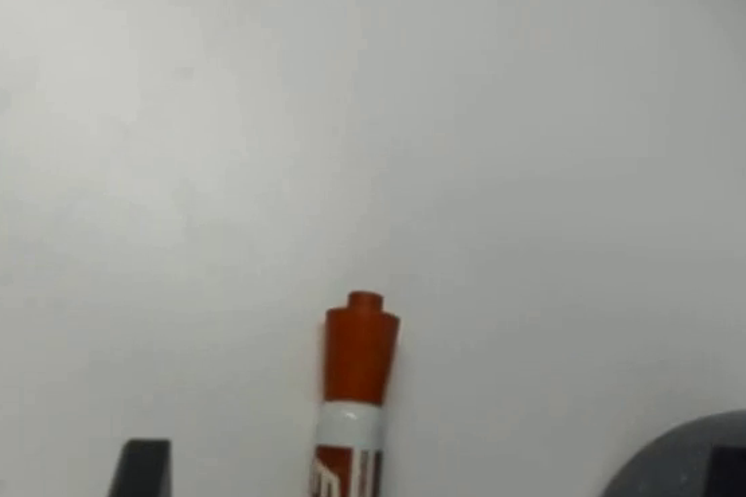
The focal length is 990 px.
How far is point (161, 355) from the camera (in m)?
0.253
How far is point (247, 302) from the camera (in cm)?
25.7
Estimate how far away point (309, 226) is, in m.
0.261
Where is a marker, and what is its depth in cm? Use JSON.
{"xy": [362, 329], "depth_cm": 25.1}
